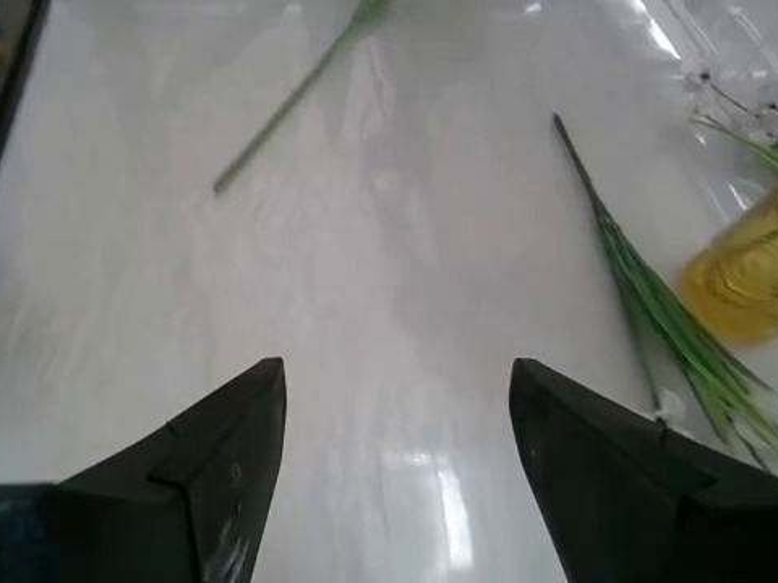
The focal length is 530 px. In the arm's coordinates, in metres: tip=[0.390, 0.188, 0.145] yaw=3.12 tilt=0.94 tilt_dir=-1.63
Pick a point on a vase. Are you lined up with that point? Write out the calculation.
Vase: at (777, 243)
Where the gripper would land if lowered straight down: (357, 514)
Offset right in the image ≈ 0.203 m
Offset up in the image ≈ 0.117 m
Image right, in the arm's axes = (cos(yaw), sin(yaw)) = (cos(3.12), sin(3.12)) = (-1.000, 0.022)
Image up, in the arm's axes = (-sin(yaw), cos(yaw)) = (-0.022, -1.000)
Move = offset right · image right + offset up · image up = 0.203 · (-1.000, 0.022) + 0.117 · (-0.022, -1.000) = (-0.206, -0.113) m
New position = tip + move = (0.390, 0.188) + (-0.206, -0.113) = (0.184, 0.075) m
Distance to move = √((-0.206)² + (-0.113)²) = 0.235 m
Lined up (within 0.02 m)? 0.235 ≥ 0.02, so no
